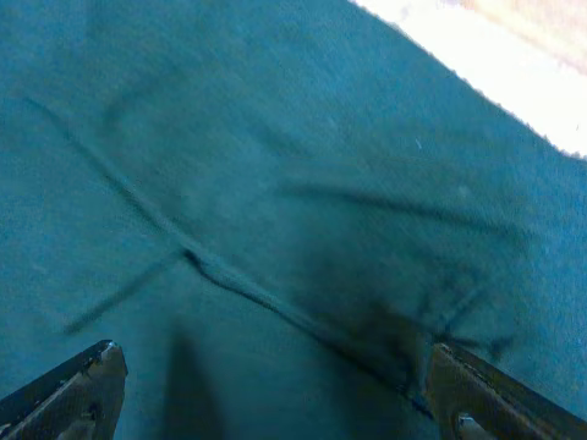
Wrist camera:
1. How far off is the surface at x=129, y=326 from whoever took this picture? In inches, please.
About 5.0 in
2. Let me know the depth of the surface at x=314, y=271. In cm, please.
About 12.8 cm
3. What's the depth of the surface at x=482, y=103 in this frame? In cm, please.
About 13.4 cm
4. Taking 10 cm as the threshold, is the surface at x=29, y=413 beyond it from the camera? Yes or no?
No
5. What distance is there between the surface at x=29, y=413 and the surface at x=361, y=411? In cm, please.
About 8.9 cm
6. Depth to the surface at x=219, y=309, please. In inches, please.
About 4.9 in
